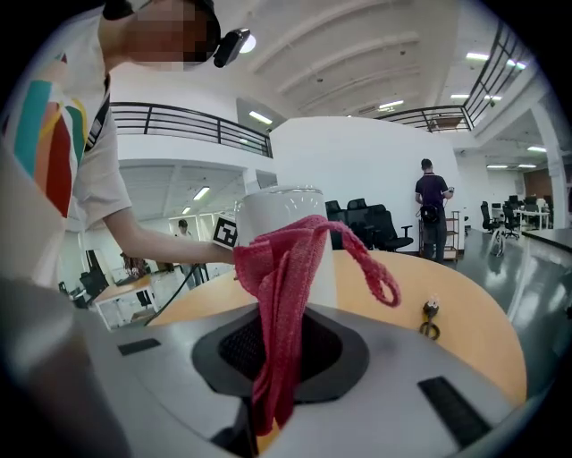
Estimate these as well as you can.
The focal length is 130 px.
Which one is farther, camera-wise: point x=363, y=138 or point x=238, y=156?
Point x=238, y=156
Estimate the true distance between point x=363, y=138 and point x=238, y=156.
2.77 m
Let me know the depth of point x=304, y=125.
2.91 m
